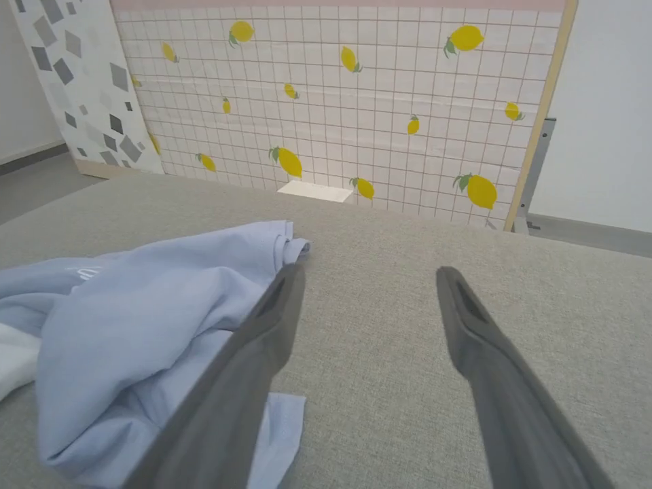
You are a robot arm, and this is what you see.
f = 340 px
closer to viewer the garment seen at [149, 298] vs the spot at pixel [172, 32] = garment seen at [149, 298]
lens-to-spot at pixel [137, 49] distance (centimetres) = 109.9
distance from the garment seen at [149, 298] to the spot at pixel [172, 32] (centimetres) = 104.9
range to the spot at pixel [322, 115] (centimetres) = 95.4
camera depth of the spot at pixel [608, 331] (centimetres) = 26.6
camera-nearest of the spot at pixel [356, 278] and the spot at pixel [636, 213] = spot at pixel [356, 278]
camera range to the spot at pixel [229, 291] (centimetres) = 28.7
